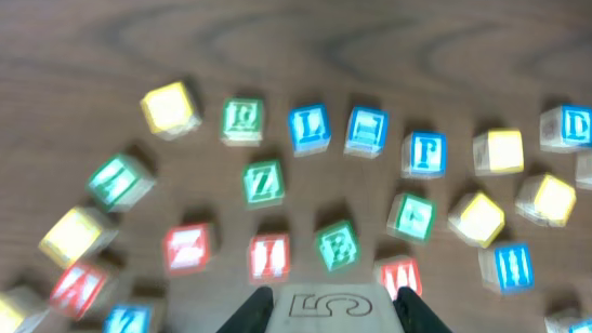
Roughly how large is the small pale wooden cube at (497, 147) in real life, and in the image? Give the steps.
Actual size ≈ 3.9 cm
Edge pixels: (496, 130), (499, 174)
Size in pixels = sqrt((499 - 496)^2 + (174 - 130)^2) = 44 px
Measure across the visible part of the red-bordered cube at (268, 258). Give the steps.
Actual size ≈ 3.2 cm
Edge pixels: (249, 258), (289, 258)
Size in pixels = 289 - 249 = 40 px
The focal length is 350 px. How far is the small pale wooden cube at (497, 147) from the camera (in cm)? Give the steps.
Depth = focal length * actual size / size in pixels = 350 * 3.9 / 44 = 31.0 cm
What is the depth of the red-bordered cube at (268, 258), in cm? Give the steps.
Depth = focal length * actual size / size in pixels = 350 * 3.2 / 40 = 28.0 cm
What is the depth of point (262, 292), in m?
0.09
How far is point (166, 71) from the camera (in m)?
0.32
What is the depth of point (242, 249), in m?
0.31
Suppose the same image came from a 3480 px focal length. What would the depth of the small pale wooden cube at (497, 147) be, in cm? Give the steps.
Depth = focal length * actual size / size in pixels = 3480 * 3.9 / 44 = 308.5 cm
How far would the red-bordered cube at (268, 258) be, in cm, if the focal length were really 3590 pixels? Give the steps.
Depth = focal length * actual size / size in pixels = 3590 * 3.2 / 40 = 287.2 cm
